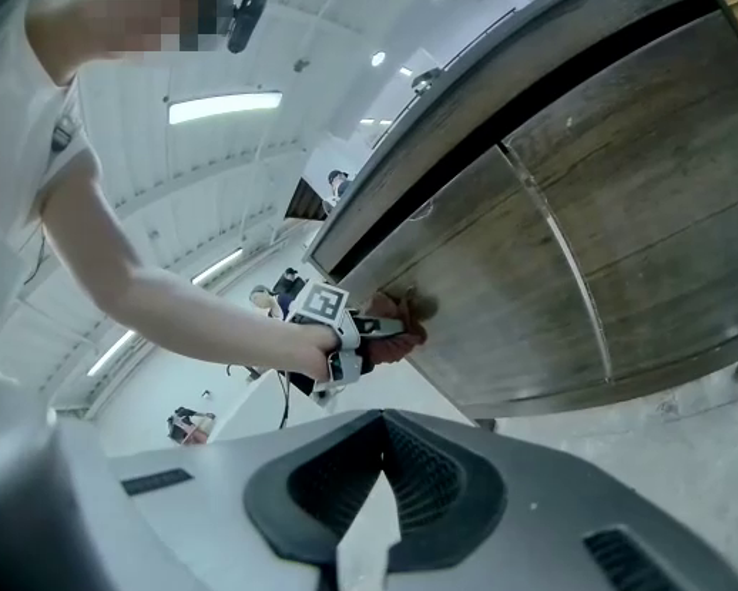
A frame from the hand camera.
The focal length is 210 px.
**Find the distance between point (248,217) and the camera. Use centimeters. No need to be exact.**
Roughly 381 centimeters.

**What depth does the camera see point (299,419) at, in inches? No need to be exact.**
Roughly 53 inches.

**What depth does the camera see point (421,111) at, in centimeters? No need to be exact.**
That's 20 centimeters.

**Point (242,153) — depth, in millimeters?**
That's 2484 millimeters.

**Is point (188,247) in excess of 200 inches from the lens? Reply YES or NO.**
NO

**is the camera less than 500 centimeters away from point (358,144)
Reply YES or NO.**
YES

